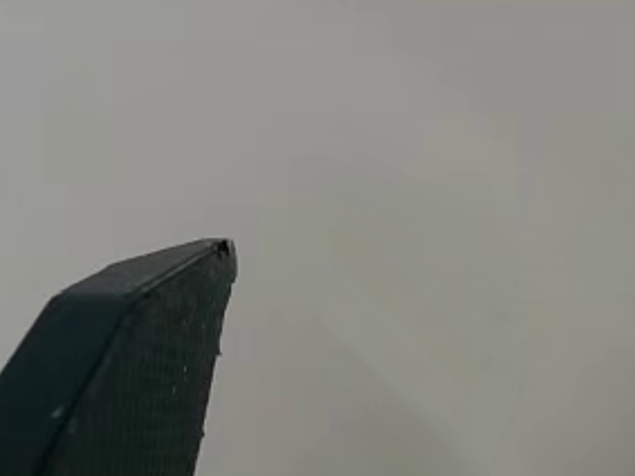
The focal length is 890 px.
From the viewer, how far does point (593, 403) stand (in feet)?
0.518

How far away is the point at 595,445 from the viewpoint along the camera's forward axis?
150mm

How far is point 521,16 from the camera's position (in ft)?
0.991

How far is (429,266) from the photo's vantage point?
19.7 centimetres

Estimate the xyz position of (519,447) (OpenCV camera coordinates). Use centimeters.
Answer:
(3.5, 3.7, 15.2)

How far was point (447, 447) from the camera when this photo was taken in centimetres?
15.5

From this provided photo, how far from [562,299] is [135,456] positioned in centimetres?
12.5

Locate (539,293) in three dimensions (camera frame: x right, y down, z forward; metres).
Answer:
(0.047, 0.012, 0.185)

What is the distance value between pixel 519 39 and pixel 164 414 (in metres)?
0.233

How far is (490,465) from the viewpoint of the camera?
5.92 inches

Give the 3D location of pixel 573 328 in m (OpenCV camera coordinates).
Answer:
(0.052, 0.019, 0.175)

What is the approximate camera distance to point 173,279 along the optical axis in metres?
0.088

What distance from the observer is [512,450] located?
15.2cm

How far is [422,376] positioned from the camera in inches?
6.67

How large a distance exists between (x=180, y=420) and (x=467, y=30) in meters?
0.235
